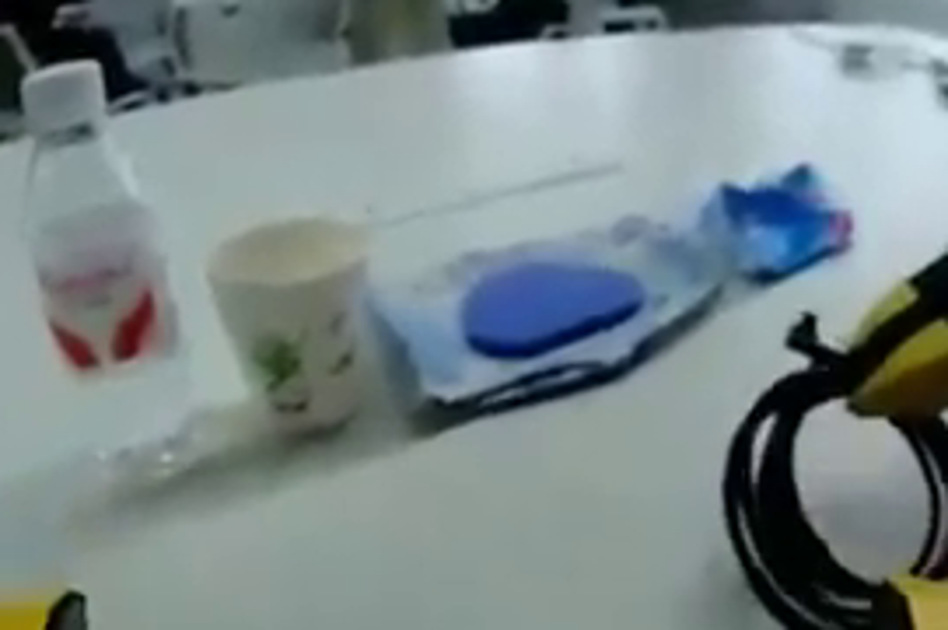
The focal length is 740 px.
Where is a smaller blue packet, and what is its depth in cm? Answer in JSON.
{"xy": [781, 222], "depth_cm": 49.1}
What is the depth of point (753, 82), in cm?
95.1
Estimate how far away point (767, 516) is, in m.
0.230
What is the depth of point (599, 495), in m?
0.288
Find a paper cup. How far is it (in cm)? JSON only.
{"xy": [292, 337], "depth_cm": 30.1}
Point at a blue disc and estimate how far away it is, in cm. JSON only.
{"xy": [533, 309], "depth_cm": 39.8}
